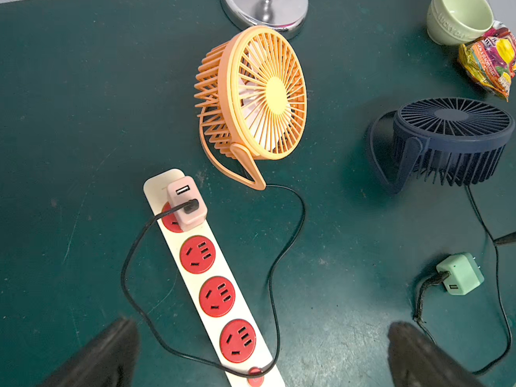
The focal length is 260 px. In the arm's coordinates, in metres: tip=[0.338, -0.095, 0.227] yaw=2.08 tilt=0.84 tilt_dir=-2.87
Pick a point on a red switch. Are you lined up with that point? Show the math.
Red switch: at (255, 381)
Spot straight below the gripper: (219, 303)
Offset right in the image ≈ 0.037 m
Offset up in the image ≈ -0.065 m
Image right, in the arm's axes = (cos(yaw), sin(yaw)) = (cos(2.08), sin(2.08)) = (-0.487, 0.873)
Image up, in the arm's axes = (-sin(yaw), cos(yaw)) = (-0.873, -0.487)
Move = offset right × image right + offset up × image up = 0.037 × (-0.487, 0.873) + (-0.065) × (-0.873, -0.487) = (0.039, 0.064) m
New position = tip + move = (0.338, -0.095) + (0.039, 0.064) = (0.377, -0.031) m
Length of the move = √(0.039² + 0.064²) = 0.075 m
Lined up (within 0.02 m)? 0.075 ≥ 0.02, so no
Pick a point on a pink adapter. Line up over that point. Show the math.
Pink adapter: at (190, 218)
Spot straight below the gripper: (219, 303)
Offset right in the image ≈ -0.033 m
Offset up in the image ≈ 0.068 m
Image right, in the arm's axes = (cos(yaw), sin(yaw)) = (cos(2.08), sin(2.08)) = (-0.487, 0.873)
Image up, in the arm's axes = (-sin(yaw), cos(yaw)) = (-0.873, -0.487)
Move = offset right × image right + offset up × image up = -0.033 × (-0.487, 0.873) + 0.068 × (-0.873, -0.487) = (-0.043, -0.062) m
New position = tip + move = (0.338, -0.095) + (-0.043, -0.062) = (0.295, -0.157) m
Length of the move = √((-0.043)² + (-0.062)²) = 0.075 m
Lined up already (within 0.02 m)? 0.075 ≥ 0.02, so no
